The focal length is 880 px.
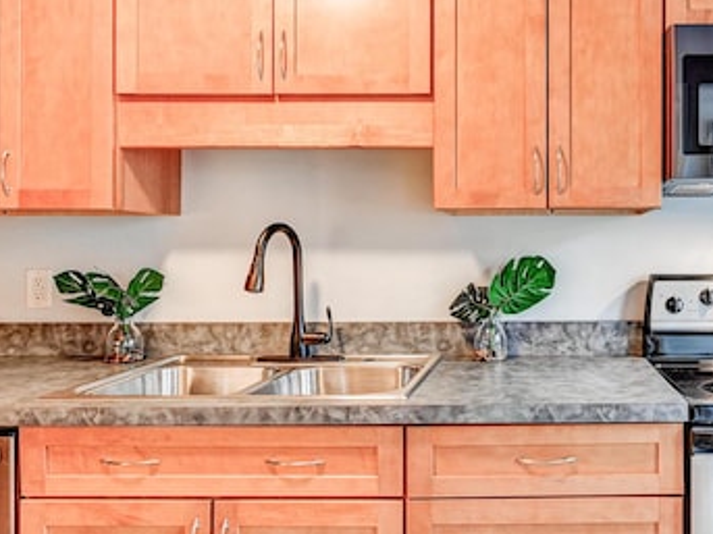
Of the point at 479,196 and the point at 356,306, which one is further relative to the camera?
the point at 356,306

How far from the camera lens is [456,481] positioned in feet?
5.84

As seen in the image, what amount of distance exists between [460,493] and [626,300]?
919 millimetres

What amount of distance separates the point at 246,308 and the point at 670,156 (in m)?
1.24

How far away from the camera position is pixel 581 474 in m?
1.76

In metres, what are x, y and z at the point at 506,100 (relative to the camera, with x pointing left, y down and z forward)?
(-0.36, -0.40, 2.10)

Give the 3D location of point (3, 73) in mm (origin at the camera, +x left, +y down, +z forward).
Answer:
(850, -469, 2259)

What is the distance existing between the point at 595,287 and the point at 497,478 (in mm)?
843

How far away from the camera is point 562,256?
2.43 metres

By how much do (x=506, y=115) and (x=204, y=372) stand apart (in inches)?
42.7

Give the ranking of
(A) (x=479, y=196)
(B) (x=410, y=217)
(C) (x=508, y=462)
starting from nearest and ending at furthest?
(C) (x=508, y=462)
(A) (x=479, y=196)
(B) (x=410, y=217)

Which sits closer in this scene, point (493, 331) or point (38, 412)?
point (38, 412)

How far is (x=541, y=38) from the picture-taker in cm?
208

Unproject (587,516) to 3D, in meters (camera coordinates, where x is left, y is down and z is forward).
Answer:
(-0.47, 0.51, 1.75)

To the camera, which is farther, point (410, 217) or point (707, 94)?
point (410, 217)

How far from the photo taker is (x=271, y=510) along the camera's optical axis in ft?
5.96

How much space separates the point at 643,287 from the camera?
240 cm

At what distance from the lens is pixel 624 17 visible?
207cm

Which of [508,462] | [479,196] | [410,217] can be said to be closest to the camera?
[508,462]

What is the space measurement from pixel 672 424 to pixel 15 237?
1884 millimetres

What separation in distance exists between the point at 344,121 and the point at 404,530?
98cm

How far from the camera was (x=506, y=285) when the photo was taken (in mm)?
2350

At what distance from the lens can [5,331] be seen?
8.58ft
